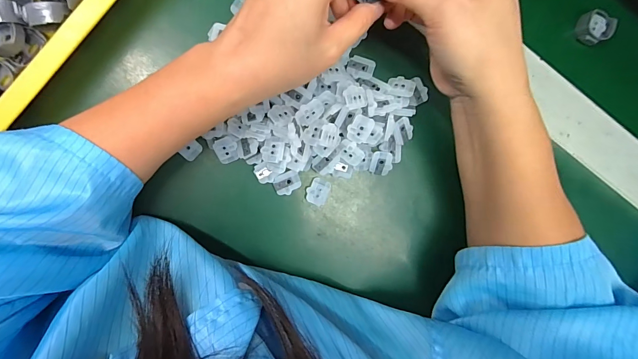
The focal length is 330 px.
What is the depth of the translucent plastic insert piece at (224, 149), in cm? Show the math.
Opposite edges: (226, 136), (226, 164)
Physical size ~ 2.2 cm
Size in pixels = 164 - 136 = 28 px
Depth = focal length * physical size / size in pixels = 330 * 2.2 / 28 = 25.9 cm
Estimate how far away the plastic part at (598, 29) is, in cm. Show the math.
Opposite edges: (574, 27), (617, 27)
Physical size ~ 3.9 cm
Size in pixels = 617 - 574 = 43 px
Depth = focal length * physical size / size in pixels = 330 * 3.9 / 43 = 29.9 cm
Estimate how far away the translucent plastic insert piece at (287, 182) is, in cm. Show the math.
Opposite edges: (274, 189), (299, 177)
Physical size ~ 2.2 cm
Size in pixels = sqrt((299 - 274)**2 + (189 - 177)**2) = 28 px
Depth = focal length * physical size / size in pixels = 330 * 2.2 / 28 = 25.9 cm
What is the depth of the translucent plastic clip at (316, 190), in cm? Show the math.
Opposite edges: (323, 179), (311, 204)
Physical size ~ 2.2 cm
Size in pixels = sqrt((323 - 311)**2 + (204 - 179)**2) = 28 px
Depth = focal length * physical size / size in pixels = 330 * 2.2 / 28 = 25.9 cm
